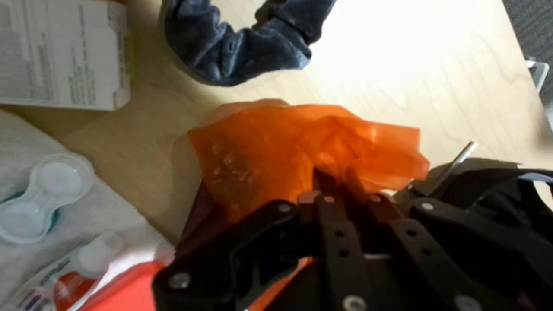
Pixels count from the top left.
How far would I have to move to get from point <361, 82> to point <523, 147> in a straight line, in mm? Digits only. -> 154
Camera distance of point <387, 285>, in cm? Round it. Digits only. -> 9
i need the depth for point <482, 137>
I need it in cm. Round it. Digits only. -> 25
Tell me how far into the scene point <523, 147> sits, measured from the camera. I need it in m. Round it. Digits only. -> 0.26
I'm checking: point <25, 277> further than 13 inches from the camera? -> nope
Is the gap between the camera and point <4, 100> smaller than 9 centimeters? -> nope
